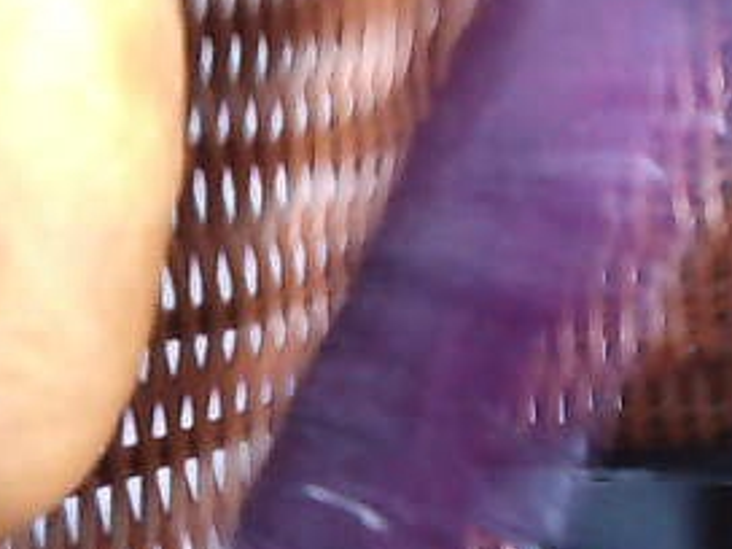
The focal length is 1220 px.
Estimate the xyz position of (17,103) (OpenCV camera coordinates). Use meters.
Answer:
(-0.044, -0.021, 0.158)

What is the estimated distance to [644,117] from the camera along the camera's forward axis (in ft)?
0.560

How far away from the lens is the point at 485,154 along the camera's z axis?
174 millimetres

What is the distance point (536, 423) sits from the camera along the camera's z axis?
16.9cm

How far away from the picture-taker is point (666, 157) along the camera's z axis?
0.171 m

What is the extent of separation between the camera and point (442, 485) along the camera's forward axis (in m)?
0.168

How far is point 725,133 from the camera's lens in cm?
24.6

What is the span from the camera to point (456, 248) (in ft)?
0.568

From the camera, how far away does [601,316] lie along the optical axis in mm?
170

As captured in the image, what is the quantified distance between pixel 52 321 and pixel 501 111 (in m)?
0.068

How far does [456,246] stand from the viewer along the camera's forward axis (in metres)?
0.173

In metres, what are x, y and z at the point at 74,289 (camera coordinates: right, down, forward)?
(-0.040, 0.002, 0.168)

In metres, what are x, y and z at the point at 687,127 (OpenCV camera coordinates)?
(0.047, -0.021, 0.183)
